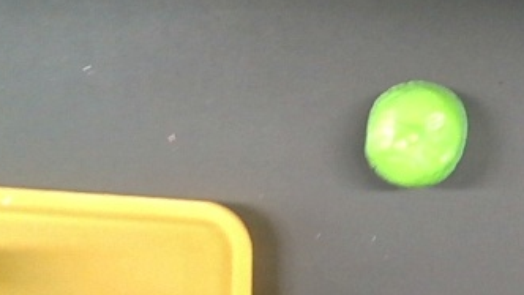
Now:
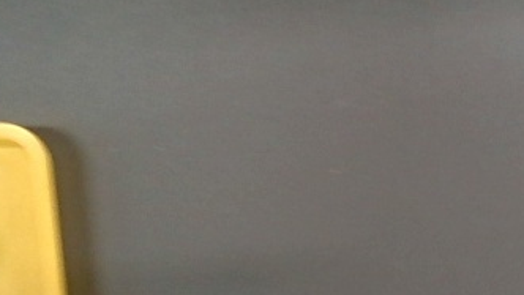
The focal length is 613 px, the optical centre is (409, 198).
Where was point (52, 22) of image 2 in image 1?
[270, 85]
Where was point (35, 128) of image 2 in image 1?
[234, 208]
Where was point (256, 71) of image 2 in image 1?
[510, 159]
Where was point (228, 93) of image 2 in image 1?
[472, 183]
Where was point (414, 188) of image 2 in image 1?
out of view
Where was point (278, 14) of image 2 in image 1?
out of view
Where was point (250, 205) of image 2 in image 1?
out of view
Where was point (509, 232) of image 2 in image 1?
out of view
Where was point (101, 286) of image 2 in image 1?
out of view
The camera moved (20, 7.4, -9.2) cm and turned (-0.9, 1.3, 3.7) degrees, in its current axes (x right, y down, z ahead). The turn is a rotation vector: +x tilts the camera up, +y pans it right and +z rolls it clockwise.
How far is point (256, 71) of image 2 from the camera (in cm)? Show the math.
In image 1: (510, 159)
Lens distortion: small
Without the rotation = (510, 159) rotated by (0.9, -1.3, -3.7) degrees = (493, 144)
Shift in x = 493 - 256 = 237 px
Pixels from centre = 493 - 409 = 84 px
Depth = (focal length * move right - pixels from centre * move ahead) / shift = (613 * 20 - 84 * (-9.2)) / 237 = (12260 - (-772.8)) / 237 = 13032.8 / 237 = 55.0 cm
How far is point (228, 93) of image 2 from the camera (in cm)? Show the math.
In image 1: (472, 183)
Lens distortion: small
Without the rotation = (472, 183) rotated by (0.9, -1.3, -3.7) degrees = (457, 170)
Shift in x = 457 - 228 = 229 px
Pixels from centre = 457 - 409 = 48 px
Depth = (focal length * move right - pixels from centre * move ahead) / shift = (613 * 20 - 48 * (-9.2)) / 229 = (12260 - (-441.6)) / 229 = 12701.6 / 229 = 55.5 cm
